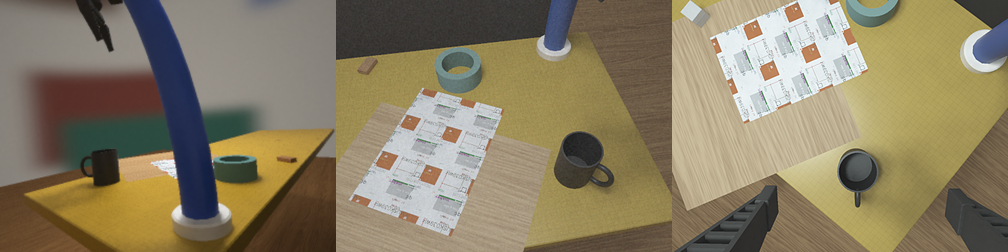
Q1. Range to point (834, 96)? No need to be exact.
A1. 0.52 m

Q2. What distance is the block at pixel (695, 13) from the camera at? No need to be exact.
A2. 0.50 m

Q3. The mug at pixel (857, 172): more than 0.3 m from the lens or not? Return a boolean.
A3. true

Q4. does the camera sit more than 0.3 m from point (831, 98)
Return a boolean.
A4. true

Q5. Find the depth of point (751, 139). No need to be exact.
A5. 0.52 m

Q6. i need the depth for point (938, 225)
No need to be exact.
A6. 1.29 m

Q7. What's the depth to point (725, 18)? No need to be exact.
A7. 0.54 m

Q8. distance from camera to point (973, 54)? No need to be exact.
A8. 0.49 m

